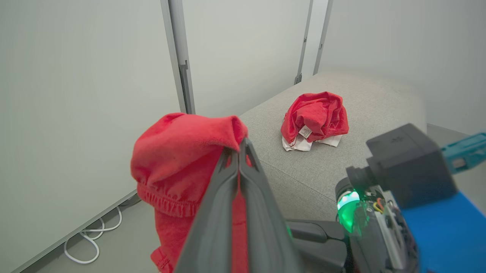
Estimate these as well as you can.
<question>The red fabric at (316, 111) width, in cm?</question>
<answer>15.4</answer>
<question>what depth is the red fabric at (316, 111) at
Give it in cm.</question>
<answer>43.0</answer>
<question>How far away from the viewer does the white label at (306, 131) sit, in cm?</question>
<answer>46.0</answer>
